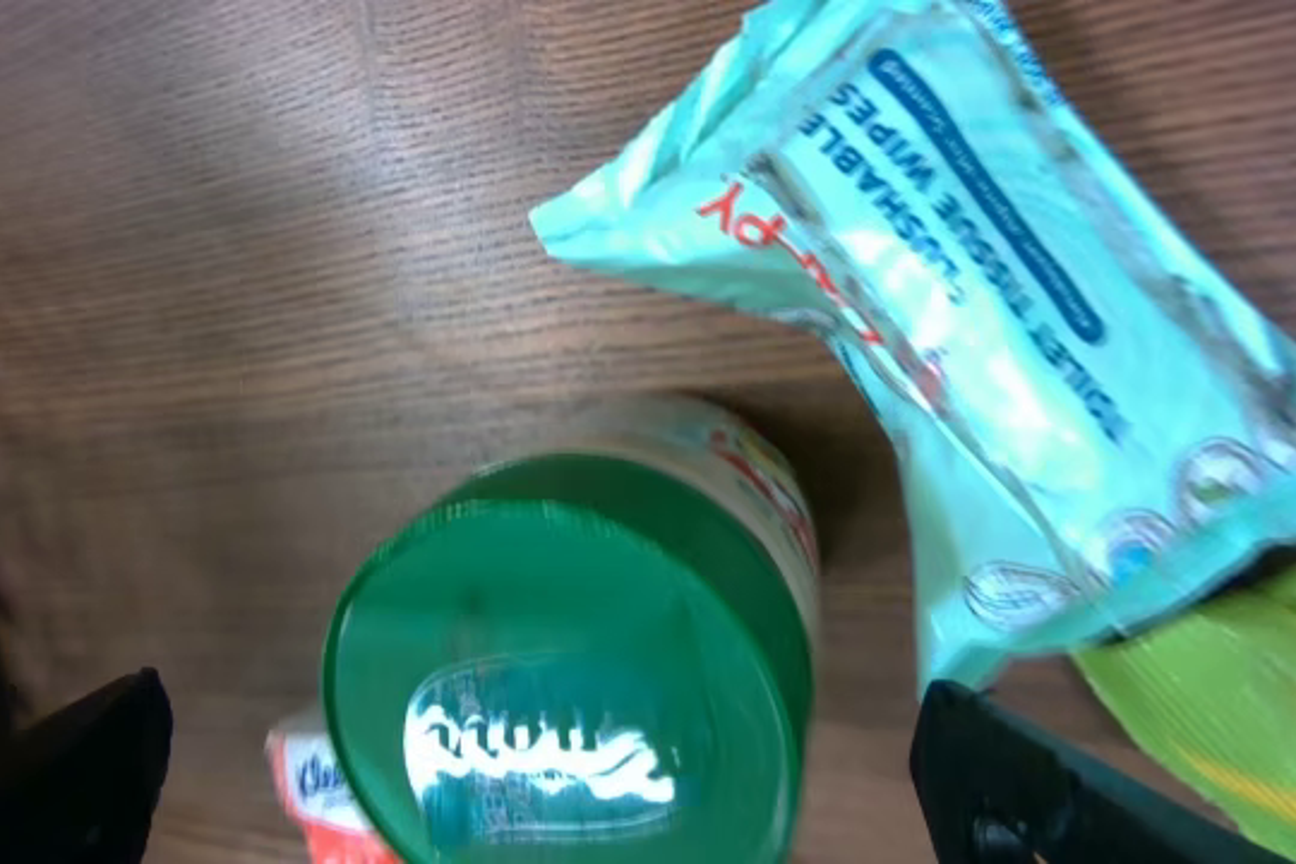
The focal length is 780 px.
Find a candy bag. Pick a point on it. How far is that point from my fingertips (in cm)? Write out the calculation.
Where the fingertips would meet: at (538, 715), depth ≈ 9.5 cm
Candy bag: at (870, 190), depth ≈ 10.9 cm
Forward = object depth - fingertip depth = 10.9 - 9.5 = 1.4 cm
Right of the fingertips ≈ 4.7 cm
Down from the fingertips ≈ -6.9 cm
Straight-line distance = √(forward² + right² + down²) = √(1.4² + 4.7² + (-6.9)²) = 8.5 cm
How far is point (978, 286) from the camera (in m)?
0.107
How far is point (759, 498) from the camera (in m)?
0.125
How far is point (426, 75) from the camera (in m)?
0.180
